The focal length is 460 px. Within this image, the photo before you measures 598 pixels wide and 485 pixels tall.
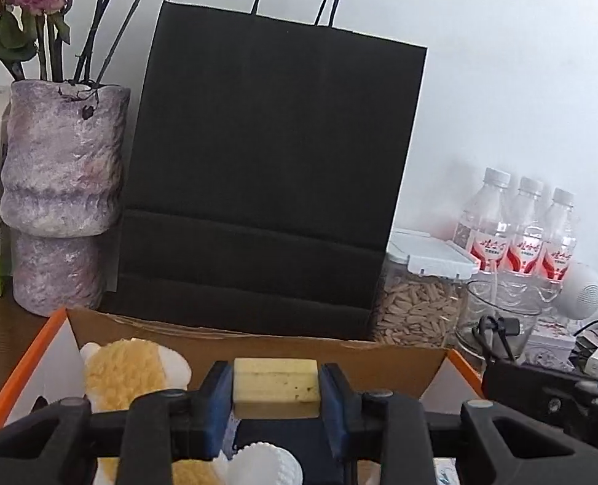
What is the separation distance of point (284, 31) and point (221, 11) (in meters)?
0.062

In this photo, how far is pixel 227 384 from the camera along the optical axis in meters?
0.118

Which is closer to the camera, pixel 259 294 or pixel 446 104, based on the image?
pixel 259 294

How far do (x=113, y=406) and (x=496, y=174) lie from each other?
1.596 feet

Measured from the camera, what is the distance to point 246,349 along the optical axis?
350 millimetres

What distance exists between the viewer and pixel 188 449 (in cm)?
9.0

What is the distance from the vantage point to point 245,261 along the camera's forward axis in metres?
0.438

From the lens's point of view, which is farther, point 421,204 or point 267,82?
point 421,204

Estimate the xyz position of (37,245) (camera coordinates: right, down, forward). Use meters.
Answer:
(-0.262, 0.001, 0.408)

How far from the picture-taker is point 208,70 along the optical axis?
392 mm

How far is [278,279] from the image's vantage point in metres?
0.445

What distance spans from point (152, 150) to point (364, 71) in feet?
0.678

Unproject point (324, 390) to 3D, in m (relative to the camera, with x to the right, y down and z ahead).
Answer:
(0.007, 0.041, 0.121)

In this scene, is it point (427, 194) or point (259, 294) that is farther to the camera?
point (427, 194)

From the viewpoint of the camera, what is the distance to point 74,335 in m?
0.322

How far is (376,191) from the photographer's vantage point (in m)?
0.425

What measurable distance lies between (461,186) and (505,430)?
51.8 cm

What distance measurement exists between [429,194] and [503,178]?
97 millimetres

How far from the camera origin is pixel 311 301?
1.490ft

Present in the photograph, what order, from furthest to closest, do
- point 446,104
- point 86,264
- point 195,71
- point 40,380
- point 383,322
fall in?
point 446,104
point 383,322
point 86,264
point 195,71
point 40,380

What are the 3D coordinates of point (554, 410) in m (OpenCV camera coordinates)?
(0.095, 0.061, 0.142)

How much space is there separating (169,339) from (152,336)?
1.4 cm

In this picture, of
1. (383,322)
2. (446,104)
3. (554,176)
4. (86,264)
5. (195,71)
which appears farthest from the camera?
(554,176)
